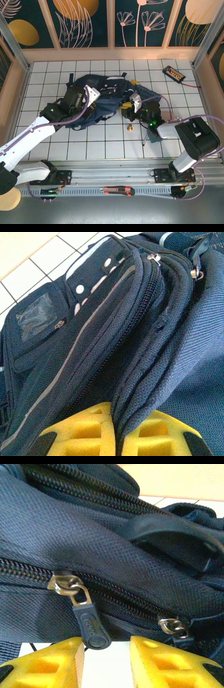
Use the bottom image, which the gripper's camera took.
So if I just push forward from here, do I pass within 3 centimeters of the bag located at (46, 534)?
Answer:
no
